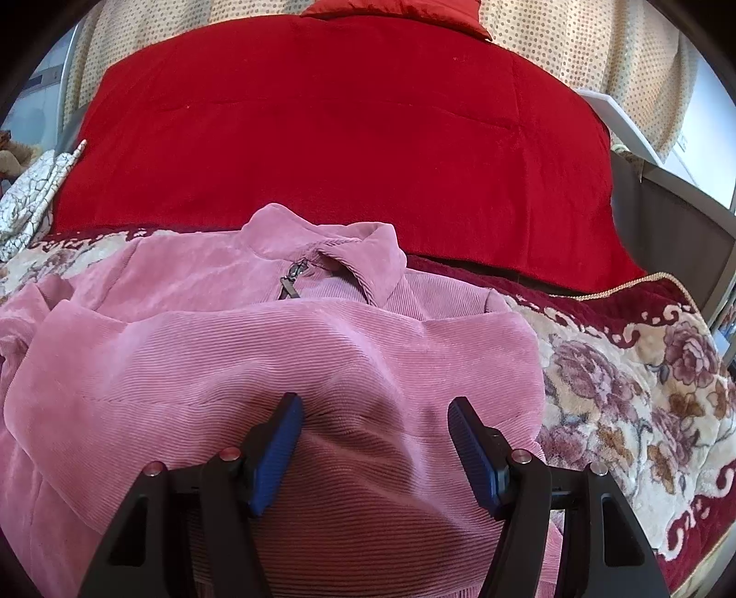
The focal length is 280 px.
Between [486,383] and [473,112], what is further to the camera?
[473,112]

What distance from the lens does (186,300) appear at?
7.30 inches

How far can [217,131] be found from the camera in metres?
0.340

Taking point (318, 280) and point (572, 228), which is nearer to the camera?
point (318, 280)

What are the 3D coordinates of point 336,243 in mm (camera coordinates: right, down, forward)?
(-29, -63, 217)

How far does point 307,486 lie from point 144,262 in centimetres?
25.7

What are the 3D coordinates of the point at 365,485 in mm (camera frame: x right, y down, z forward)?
(-3, 66, 100)

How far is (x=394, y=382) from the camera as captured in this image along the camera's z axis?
148 millimetres

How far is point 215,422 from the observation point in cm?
10.7

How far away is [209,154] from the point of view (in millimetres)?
343

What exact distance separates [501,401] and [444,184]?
34.3 centimetres

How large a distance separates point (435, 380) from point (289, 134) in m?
0.419

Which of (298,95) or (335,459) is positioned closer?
(335,459)

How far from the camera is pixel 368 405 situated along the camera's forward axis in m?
0.129

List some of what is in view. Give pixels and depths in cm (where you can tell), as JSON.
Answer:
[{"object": "pink corduroy jacket", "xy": [276, 359], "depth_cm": 13.2}, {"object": "red blanket", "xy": [345, 138], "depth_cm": 36.4}, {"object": "flowered blanket", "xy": [621, 391]}]

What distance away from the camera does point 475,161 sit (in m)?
0.375

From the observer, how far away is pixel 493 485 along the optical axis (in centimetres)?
6.5

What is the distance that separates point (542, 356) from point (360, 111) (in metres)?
0.433
